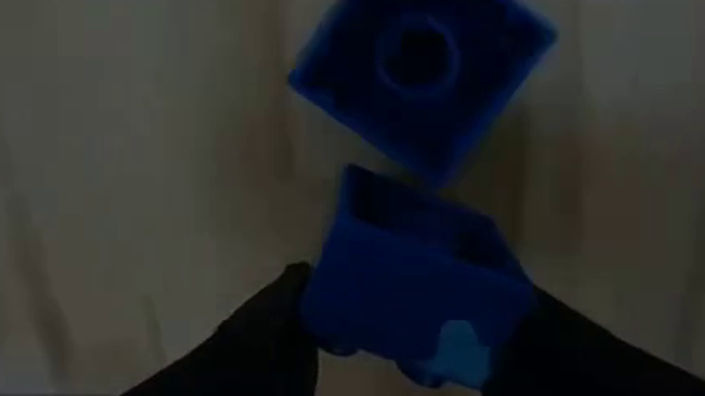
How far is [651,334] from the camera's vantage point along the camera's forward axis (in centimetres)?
11.8

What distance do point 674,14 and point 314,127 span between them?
0.073m

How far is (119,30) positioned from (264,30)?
3.1 cm

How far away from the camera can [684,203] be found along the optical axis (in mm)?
110

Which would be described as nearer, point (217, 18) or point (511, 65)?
point (511, 65)

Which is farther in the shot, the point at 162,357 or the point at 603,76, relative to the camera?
the point at 162,357

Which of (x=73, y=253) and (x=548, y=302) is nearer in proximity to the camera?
(x=548, y=302)

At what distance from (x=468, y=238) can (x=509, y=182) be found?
2.7cm

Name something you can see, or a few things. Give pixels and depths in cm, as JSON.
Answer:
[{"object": "small blue brick", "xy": [416, 294], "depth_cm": 8.0}]

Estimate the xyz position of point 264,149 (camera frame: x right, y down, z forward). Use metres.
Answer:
(-0.019, -0.010, 0.115)

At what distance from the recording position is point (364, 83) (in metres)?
0.085

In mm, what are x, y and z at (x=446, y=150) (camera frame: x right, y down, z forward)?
(15, -8, 87)

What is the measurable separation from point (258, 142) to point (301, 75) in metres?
0.033

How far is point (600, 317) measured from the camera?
118mm

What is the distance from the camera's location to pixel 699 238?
11.1 centimetres

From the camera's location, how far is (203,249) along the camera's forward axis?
0.406 feet

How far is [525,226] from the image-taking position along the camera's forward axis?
0.375ft

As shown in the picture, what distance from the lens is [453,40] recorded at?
84mm
